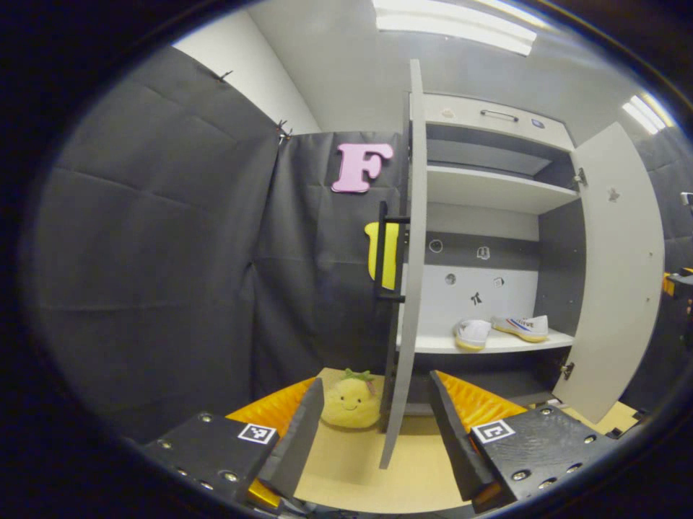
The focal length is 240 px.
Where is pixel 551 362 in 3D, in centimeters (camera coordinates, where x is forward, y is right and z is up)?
(45.6, 65.8, -38.9)

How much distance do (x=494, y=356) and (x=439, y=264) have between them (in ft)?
1.364

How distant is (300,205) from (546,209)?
44.45 inches

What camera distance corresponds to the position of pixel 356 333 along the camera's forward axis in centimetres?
110.8

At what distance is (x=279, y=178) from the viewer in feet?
3.932

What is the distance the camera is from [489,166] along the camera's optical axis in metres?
0.712

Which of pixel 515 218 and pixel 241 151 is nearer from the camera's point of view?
pixel 515 218

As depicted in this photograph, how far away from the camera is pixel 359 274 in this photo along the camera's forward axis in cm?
110.8

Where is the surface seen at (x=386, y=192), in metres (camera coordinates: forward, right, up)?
(1.127, 0.199, 0.391)

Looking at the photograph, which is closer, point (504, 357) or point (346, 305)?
point (504, 357)

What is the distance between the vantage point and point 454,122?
0.513 meters

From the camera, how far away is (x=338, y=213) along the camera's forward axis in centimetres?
115.4

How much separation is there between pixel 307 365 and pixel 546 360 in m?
1.144

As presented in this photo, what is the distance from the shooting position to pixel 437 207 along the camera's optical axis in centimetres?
74.1

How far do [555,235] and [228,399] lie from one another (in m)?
1.636

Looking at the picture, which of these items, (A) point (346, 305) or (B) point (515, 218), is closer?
(B) point (515, 218)

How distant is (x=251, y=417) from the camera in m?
0.086
